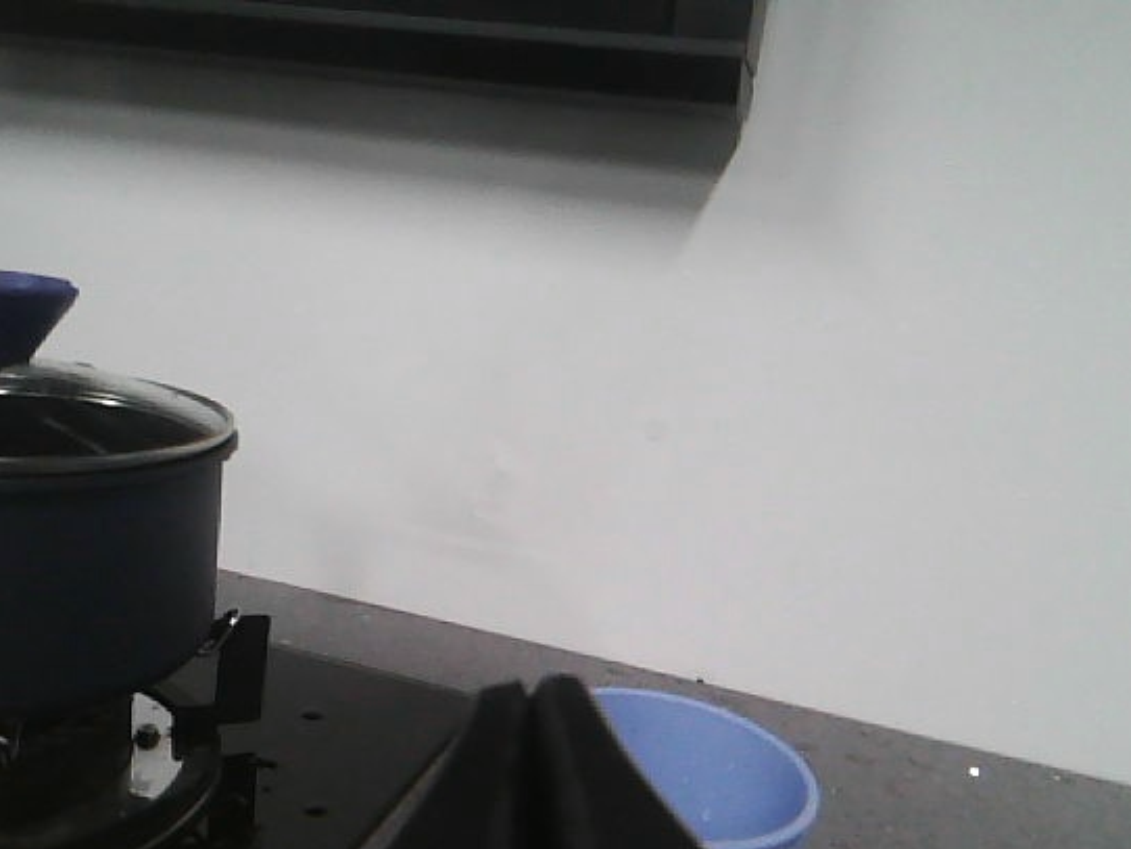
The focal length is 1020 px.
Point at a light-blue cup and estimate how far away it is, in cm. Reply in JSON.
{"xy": [733, 783], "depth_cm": 30.0}
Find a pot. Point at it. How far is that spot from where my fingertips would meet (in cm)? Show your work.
Where the fingertips would meet: pixel (542, 756), depth ≈ 11.7 cm
Pot: pixel (42, 495), depth ≈ 31.0 cm
Ahead = object depth - fingertip depth = 31.0 - 11.7 = 19.3 cm
Right of the fingertips ≈ -14.9 cm
Down from the fingertips ≈ -2.7 cm
Straight-line distance = √(ahead² + right² + down²) = √(19.3² + (-14.9)² + (-2.7)²) = 24.5 cm
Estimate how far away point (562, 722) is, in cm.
9.9
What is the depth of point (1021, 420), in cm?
52.5
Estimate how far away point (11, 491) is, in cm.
30.3
